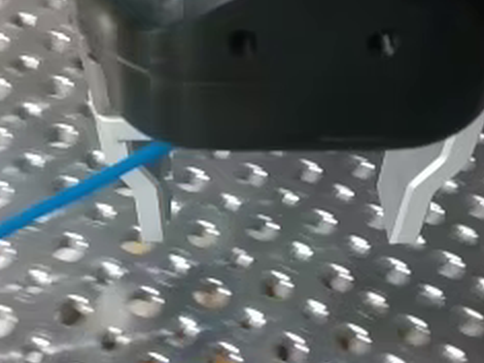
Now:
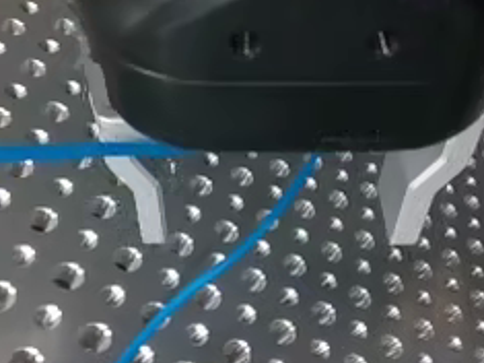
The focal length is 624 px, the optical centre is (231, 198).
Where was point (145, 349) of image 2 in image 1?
out of view
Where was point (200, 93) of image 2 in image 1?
on the gripper
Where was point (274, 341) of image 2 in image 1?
out of view
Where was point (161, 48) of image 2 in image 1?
on the gripper
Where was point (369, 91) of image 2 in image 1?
on the gripper
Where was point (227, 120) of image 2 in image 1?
on the gripper
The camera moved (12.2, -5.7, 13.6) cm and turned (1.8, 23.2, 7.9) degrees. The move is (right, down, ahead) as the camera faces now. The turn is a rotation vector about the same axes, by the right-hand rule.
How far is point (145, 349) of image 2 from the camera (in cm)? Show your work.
Match in image 1: out of view, so can't triangulate
Depth by eye ≈ 18.2 cm
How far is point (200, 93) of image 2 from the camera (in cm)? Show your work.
Match in image 1: it moves with the camera, so can't triangulate
Depth by eye ≈ 8.4 cm
